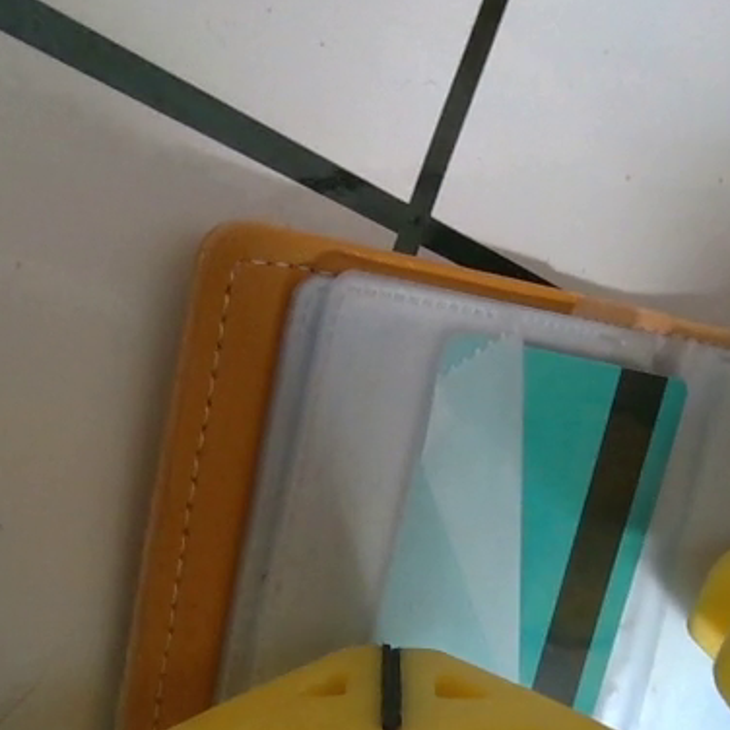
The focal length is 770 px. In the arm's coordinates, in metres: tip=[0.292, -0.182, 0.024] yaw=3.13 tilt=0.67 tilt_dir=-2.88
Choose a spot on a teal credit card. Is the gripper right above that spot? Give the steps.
Teal credit card: at (542, 463)
Where the gripper would land: (360, 661)
Error right in the picture ≈ 0.030 m
Error up in the picture ≈ 0.021 m
Picture right, in the arm's axes = (cos(yaw), sin(yaw)) = (cos(3.13), sin(3.13)) = (-1.000, 0.012)
Picture up, in the arm's axes = (-sin(yaw), cos(yaw)) = (-0.012, -1.000)
Move = error right · picture right + error up · picture up = 0.030 · (-1.000, 0.012) + 0.021 · (-0.012, -1.000) = (-0.030, -0.021) m
Goal = tip + move = (0.292, -0.182) + (-0.030, -0.021) = (0.262, -0.203) m
Length of the move = √((-0.030)² + (-0.021)²) = 0.037 m
Lined up (within 0.02 m)? 0.037 ≥ 0.02, so no
